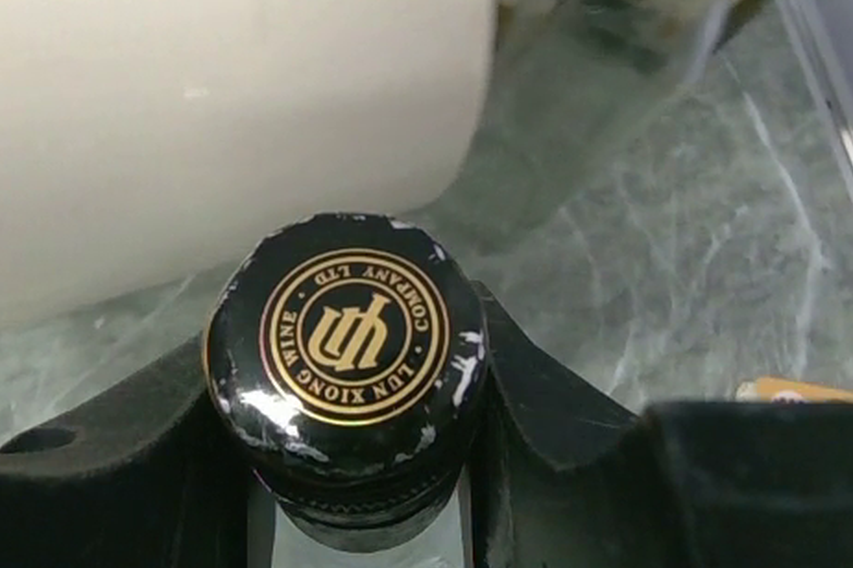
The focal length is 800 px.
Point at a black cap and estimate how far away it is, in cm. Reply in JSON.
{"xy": [348, 325], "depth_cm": 9.0}
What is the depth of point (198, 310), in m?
0.364
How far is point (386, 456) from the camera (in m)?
0.084
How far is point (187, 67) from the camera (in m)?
0.172
